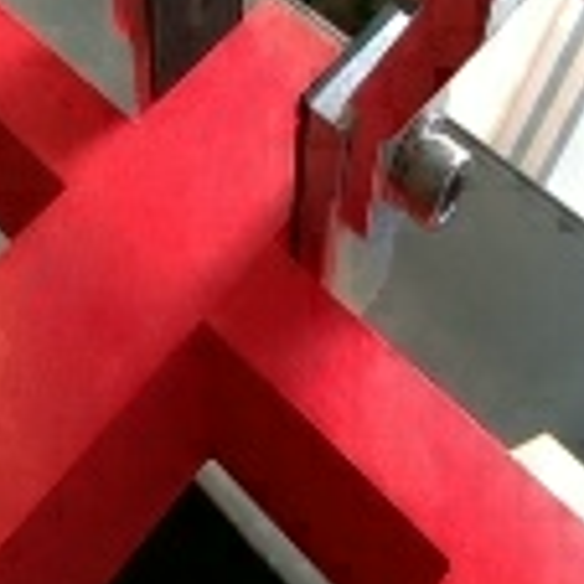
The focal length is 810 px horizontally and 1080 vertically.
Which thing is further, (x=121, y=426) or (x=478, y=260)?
(x=478, y=260)

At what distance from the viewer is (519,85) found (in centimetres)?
65.5

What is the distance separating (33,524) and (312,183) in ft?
0.18

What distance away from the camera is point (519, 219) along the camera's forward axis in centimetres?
57.4

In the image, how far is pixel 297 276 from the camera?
0.12 metres

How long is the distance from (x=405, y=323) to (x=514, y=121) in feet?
0.52

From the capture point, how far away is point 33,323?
11.4 centimetres

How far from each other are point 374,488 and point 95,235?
0.05 metres

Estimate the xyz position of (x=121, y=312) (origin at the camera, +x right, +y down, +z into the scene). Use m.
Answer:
(-0.025, 0.002, 0.116)

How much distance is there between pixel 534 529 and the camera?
10.3cm

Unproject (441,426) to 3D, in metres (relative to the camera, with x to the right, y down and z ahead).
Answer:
(0.020, 0.014, 0.110)

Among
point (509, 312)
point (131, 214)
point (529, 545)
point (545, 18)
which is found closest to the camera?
point (529, 545)

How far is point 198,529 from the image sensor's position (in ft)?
0.51

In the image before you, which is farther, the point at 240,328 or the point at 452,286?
the point at 452,286

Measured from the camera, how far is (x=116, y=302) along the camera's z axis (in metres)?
0.12

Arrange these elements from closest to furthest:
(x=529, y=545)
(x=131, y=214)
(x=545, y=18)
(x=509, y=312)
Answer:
(x=529, y=545) < (x=131, y=214) < (x=509, y=312) < (x=545, y=18)

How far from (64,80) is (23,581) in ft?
0.22

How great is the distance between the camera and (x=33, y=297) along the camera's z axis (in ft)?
0.38

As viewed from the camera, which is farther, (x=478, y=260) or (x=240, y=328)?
(x=478, y=260)

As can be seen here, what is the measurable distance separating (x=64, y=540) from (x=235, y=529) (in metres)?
0.05

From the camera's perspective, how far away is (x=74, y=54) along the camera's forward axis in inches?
18.20

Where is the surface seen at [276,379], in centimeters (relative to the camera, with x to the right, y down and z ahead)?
(-0.2, 0.9, 11.2)
